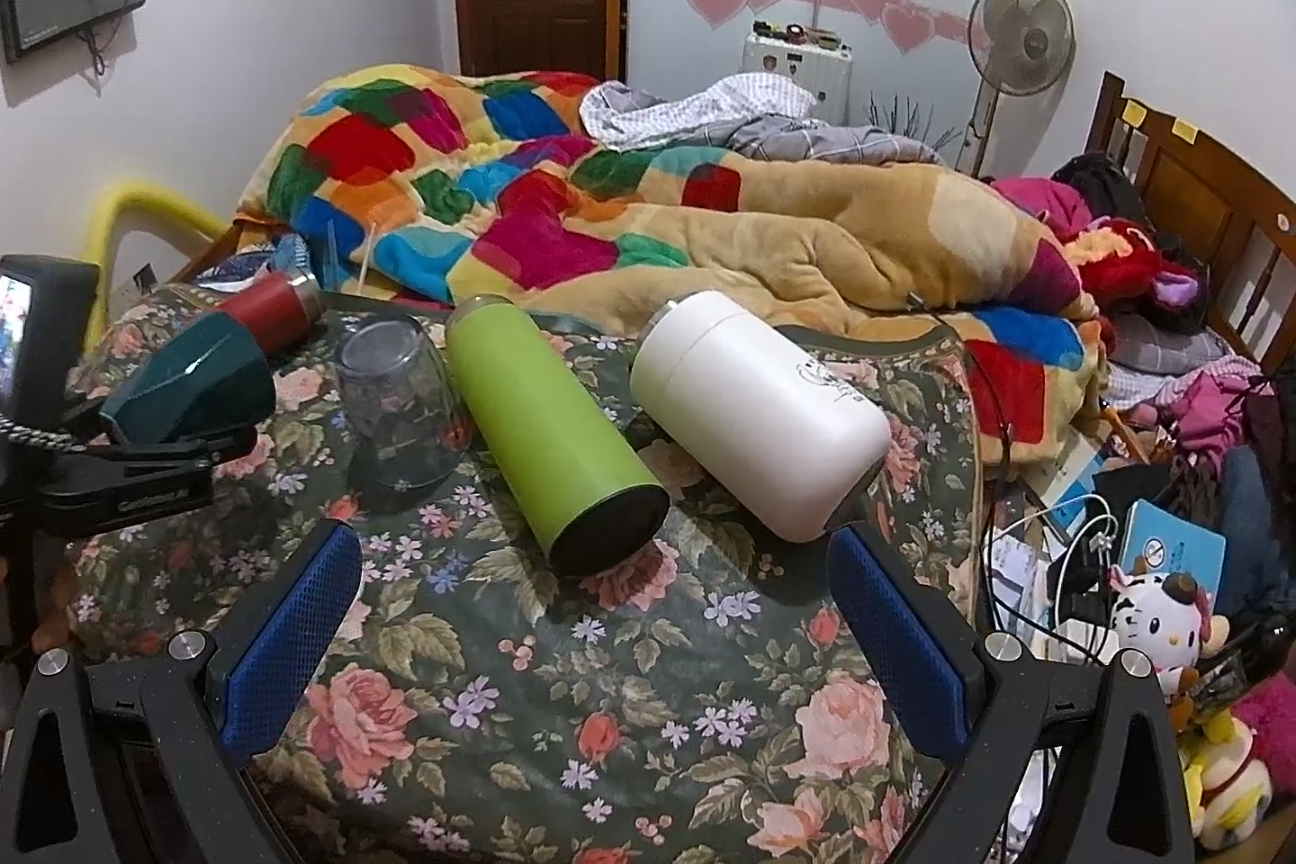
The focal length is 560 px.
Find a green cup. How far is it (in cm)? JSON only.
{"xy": [588, 498], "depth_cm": 23.4}
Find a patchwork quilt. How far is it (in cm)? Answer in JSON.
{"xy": [468, 184], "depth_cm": 82.2}
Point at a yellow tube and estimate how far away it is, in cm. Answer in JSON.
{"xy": [193, 217], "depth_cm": 118.8}
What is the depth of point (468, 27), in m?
2.41
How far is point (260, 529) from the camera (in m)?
0.29
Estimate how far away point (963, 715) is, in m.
0.06
